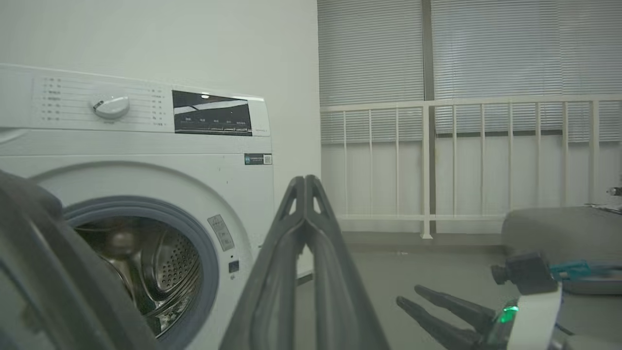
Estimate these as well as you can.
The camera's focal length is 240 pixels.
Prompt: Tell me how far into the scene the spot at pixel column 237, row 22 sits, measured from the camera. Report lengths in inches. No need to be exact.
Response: 42 in

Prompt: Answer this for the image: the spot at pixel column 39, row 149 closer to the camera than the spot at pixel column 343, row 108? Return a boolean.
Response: true

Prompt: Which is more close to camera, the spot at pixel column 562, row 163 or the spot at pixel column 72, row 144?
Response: the spot at pixel column 72, row 144

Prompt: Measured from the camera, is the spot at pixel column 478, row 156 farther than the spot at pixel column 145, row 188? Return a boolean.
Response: true

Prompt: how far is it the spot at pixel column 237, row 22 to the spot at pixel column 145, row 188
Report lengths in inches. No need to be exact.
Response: 37 in

